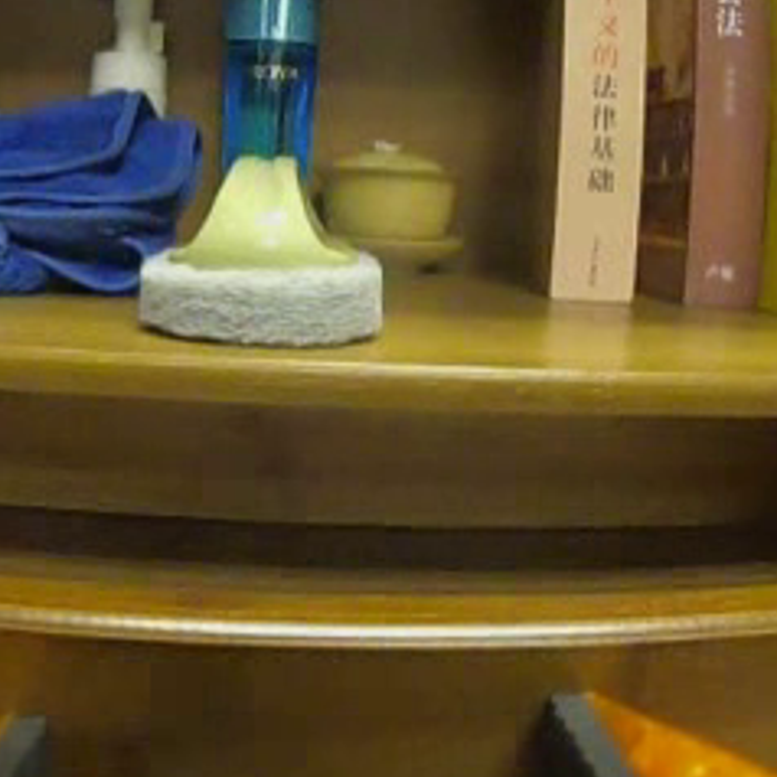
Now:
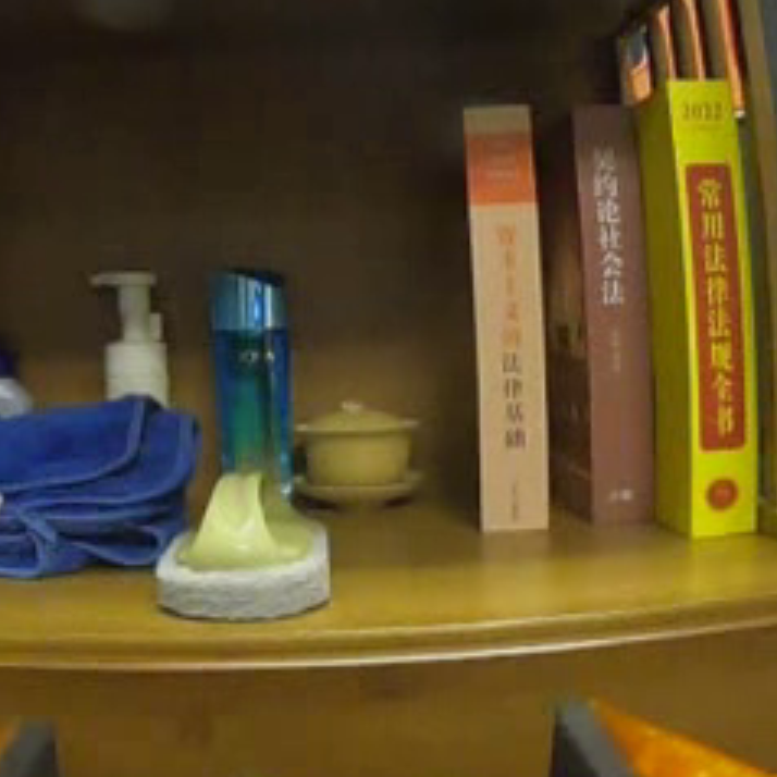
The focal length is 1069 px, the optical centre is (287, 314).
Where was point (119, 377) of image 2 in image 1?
[107, 83]
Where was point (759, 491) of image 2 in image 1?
out of view
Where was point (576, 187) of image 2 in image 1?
out of view
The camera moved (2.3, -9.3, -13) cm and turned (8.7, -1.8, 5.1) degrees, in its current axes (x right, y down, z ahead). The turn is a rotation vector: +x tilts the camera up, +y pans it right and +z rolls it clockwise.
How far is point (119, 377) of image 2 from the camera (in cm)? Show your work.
In image 1: (107, 83)
Lens distortion: too large to triangulate
Estimated depth ≈ 76.5 cm
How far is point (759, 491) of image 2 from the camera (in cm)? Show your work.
In image 1: out of view, so can't triangulate
Estimated depth ≈ 54.3 cm
